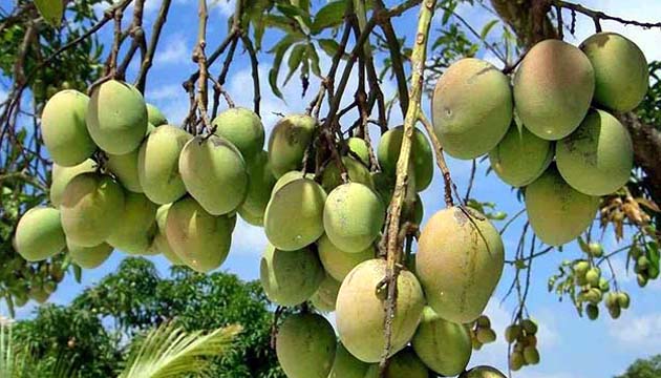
> Now find how far the cluster of mangoes at (137, 181) is from the mango leaf at (278, 61). Report lengths in cm.
77
> How much is the width of the cluster of mangoes at (137, 181)? Report lengths in cm.
27
> Does the unripe mango at (459, 263) measure wider than 10 centimetres across?
no
> Let me check the distance from the unripe mango at (459, 263) to the green leaf at (295, 60). Report lengths in cm.
109
> Which one is more distant from the lens: the cluster of mangoes at (137, 181) or the mango leaf at (278, 61)?
mango leaf
> 1 centimetre of clearance, enough for the mango leaf at (278, 61)?
no
